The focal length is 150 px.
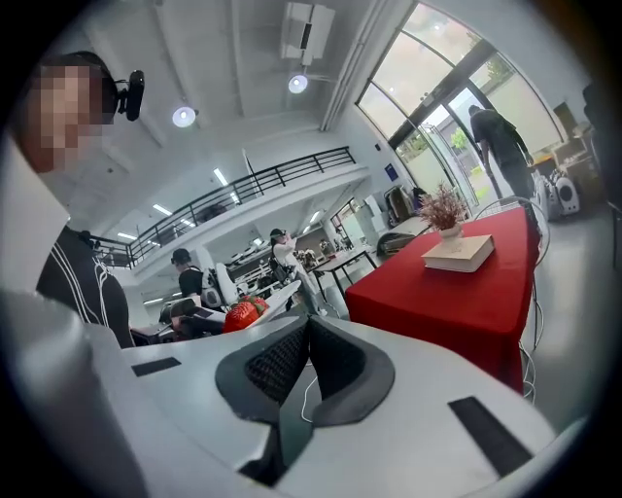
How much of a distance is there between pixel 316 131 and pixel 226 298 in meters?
5.544

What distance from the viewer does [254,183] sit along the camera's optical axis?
3.767 meters

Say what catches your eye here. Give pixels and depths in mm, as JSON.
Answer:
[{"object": "strawberries", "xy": [243, 314], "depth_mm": 166}]

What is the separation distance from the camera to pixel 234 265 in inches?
126.06

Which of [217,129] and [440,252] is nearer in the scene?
[440,252]

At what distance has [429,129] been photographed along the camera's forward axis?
2220 millimetres

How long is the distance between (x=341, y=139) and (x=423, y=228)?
4182 millimetres

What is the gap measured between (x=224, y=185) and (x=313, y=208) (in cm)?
297.5

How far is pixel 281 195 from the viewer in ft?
11.549

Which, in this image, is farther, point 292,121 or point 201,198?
point 292,121

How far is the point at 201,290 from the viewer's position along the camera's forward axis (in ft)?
3.500

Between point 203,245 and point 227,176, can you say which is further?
point 227,176

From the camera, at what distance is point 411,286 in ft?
1.430

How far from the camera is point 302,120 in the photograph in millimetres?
4249

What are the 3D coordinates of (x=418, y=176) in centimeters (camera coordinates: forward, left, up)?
(308.5, -275.6, 178.1)

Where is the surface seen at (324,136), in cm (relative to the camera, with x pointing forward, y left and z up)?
(438.8, -44.3, 376.8)

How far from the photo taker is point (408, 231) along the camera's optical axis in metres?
2.558

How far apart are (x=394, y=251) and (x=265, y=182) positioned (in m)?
3.766
